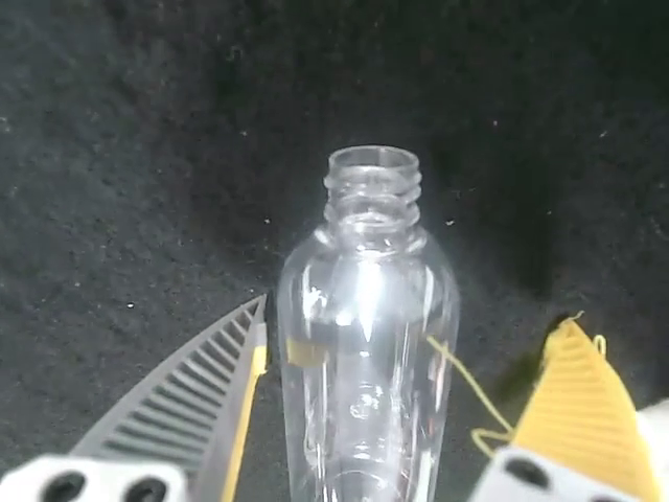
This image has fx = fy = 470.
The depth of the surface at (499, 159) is 11.7 centimeters.
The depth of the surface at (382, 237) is 11.1 centimeters.
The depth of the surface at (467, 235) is 12.5 centimeters.
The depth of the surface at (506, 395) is 14.7 centimeters.
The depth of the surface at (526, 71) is 10.9 centimeters.
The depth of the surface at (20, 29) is 10.7 centimeters.
